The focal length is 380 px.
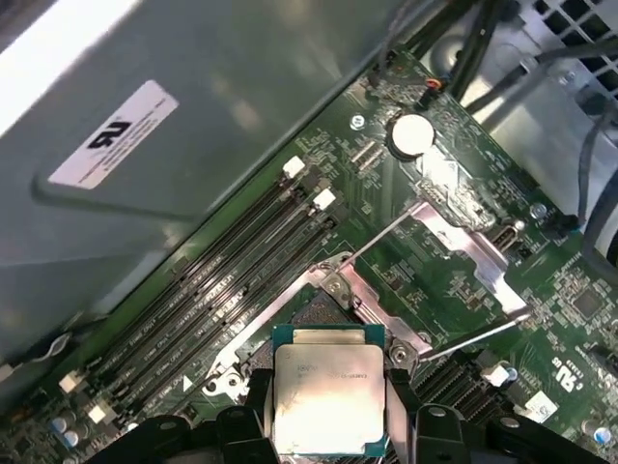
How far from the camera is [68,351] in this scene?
0.193 m

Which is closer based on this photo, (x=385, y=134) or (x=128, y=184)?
(x=128, y=184)

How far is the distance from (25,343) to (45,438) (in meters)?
0.080

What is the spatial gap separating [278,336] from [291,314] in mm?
39

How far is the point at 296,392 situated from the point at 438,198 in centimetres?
11.5

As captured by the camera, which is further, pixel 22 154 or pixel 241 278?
pixel 241 278

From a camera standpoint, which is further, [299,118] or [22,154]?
[299,118]

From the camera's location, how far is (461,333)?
0.632ft

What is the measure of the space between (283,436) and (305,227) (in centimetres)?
9.3

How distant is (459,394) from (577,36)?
186 mm

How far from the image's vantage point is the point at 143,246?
6.33 inches

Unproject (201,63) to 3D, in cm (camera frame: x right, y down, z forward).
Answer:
(-2.4, -3.9, 8.6)

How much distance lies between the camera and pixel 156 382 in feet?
0.640

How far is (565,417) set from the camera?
7.55 inches

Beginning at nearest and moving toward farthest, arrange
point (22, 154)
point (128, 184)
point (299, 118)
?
1. point (22, 154)
2. point (128, 184)
3. point (299, 118)

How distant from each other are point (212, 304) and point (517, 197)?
0.534 feet

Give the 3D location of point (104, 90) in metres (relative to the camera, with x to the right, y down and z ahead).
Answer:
(-0.037, -0.027, 0.070)

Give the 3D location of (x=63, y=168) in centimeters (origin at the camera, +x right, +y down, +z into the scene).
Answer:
(-5.1, -1.4, 7.9)

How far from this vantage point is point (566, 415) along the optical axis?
0.192m

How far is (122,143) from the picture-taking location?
3.44 inches

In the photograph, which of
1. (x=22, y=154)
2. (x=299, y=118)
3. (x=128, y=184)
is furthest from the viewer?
(x=299, y=118)

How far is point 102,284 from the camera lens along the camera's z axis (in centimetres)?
16.6

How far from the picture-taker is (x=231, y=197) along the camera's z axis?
0.194 meters
